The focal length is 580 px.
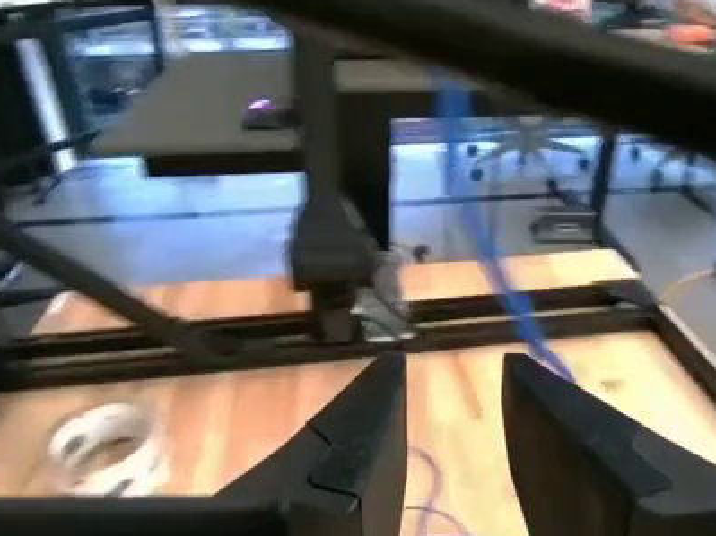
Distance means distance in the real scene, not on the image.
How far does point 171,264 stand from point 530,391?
2426mm

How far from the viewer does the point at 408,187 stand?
9.696ft

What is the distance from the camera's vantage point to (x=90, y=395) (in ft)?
1.991

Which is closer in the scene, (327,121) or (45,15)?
(327,121)

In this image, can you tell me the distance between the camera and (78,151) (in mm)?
3199

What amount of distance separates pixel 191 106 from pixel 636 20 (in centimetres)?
202.5

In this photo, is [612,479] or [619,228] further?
[619,228]

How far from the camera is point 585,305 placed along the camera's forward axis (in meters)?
0.683

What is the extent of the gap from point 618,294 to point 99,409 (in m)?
0.571

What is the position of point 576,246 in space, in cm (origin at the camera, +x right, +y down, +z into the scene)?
(92.8, -9.0, 239.0)

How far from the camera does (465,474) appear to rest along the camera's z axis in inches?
19.38

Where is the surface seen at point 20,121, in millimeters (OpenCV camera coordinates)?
(-1512, -661, 2728)

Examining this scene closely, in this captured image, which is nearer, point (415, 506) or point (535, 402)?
point (535, 402)

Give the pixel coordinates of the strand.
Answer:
[503,287]

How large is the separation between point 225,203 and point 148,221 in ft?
1.188

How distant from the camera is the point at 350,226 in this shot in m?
0.567

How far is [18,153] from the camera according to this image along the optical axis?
2.718 metres

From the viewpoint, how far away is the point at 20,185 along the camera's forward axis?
2.950 m
